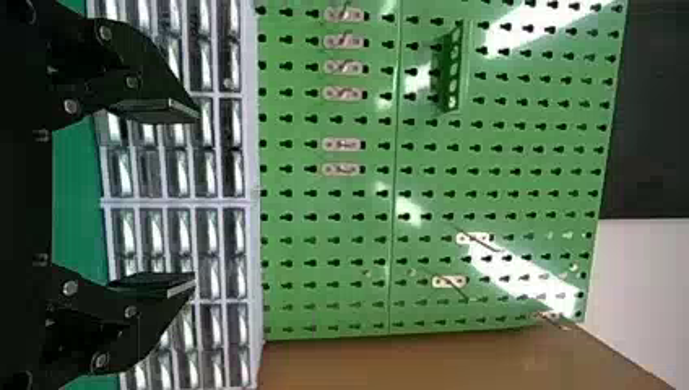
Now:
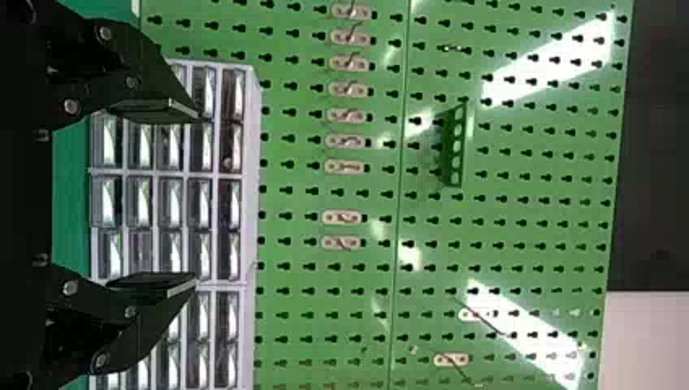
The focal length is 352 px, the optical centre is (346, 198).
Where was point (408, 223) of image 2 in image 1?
[406, 150]
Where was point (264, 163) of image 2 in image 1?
[262, 92]
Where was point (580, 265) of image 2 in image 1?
[575, 190]
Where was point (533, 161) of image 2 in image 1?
[531, 86]
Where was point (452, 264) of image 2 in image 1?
[449, 190]
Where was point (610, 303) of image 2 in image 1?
[601, 229]
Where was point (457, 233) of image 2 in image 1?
[454, 159]
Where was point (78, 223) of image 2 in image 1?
[86, 141]
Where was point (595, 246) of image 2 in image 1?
[590, 170]
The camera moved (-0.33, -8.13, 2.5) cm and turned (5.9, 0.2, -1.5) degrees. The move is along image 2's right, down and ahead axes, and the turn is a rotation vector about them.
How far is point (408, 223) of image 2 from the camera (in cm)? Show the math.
In image 1: (406, 150)
Lens distortion: small
Corrected for the turn = (406, 150) rotated by (-5.9, -0.2, 1.5) degrees = (405, 188)
Shift in y = 188 - 223 = -35 px
Pixels from centre = 188 - 198 = -10 px
Depth = (focal length × move down - pixels from centre × move ahead) / shift = (352 × (-8.13) - (-10) × 2.5) / (-35) = (-2861.76 - (-25)) / (-35) = -2836.76 / (-35) = 81.1 cm
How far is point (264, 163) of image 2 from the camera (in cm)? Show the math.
In image 1: (262, 92)
Lens distortion: small
Corrected for the turn = (262, 92) rotated by (-5.9, -0.2, 1.5) degrees = (265, 128)
Shift in y = 128 - 163 = -35 px
Pixels from centre = 128 - 198 = -70 px
Depth = (focal length × move down - pixels from centre × move ahead) / shift = (352 × (-8.13) - (-70) × 2.5) / (-35) = (-2861.76 - (-175)) / (-35) = -2686.76 / (-35) = 76.8 cm
